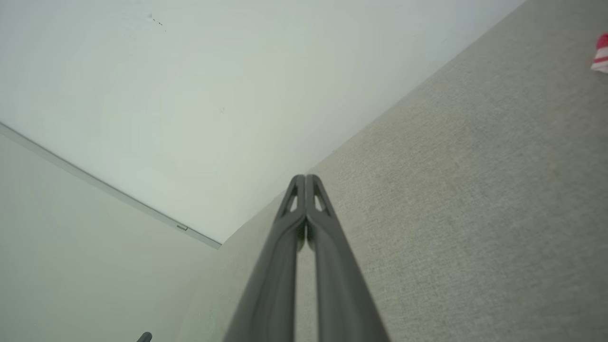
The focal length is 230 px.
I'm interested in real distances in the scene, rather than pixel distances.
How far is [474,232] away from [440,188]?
0.058 metres

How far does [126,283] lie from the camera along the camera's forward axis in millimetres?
883

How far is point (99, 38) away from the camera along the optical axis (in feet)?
2.001

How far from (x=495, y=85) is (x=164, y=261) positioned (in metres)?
1.256

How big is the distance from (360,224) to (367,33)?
45.2 cm

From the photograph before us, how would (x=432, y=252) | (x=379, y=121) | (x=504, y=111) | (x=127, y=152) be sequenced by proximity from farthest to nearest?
1. (x=127, y=152)
2. (x=379, y=121)
3. (x=504, y=111)
4. (x=432, y=252)

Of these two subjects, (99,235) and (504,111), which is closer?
(504,111)

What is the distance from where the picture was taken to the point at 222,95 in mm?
654

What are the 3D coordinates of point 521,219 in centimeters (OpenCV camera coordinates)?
(16.3, 3.8, 16.5)

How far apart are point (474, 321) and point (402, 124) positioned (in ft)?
0.893

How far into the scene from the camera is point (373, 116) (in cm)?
63.4

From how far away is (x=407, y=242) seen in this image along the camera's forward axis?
224 mm

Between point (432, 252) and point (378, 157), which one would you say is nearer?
point (432, 252)

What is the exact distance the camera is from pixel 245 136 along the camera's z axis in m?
0.725

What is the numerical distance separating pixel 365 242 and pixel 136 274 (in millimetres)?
1056

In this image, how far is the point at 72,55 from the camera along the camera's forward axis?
0.649m

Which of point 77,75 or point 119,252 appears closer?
point 77,75

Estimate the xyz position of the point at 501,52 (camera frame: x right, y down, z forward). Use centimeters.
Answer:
(25.6, -14.9, 28.6)

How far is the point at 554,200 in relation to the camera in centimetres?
15.6

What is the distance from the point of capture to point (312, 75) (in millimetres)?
592

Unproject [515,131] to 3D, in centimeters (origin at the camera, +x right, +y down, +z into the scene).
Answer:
(19.7, -3.4, 20.7)

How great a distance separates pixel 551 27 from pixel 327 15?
0.397 m

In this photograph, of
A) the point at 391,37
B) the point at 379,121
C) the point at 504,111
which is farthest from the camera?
the point at 391,37
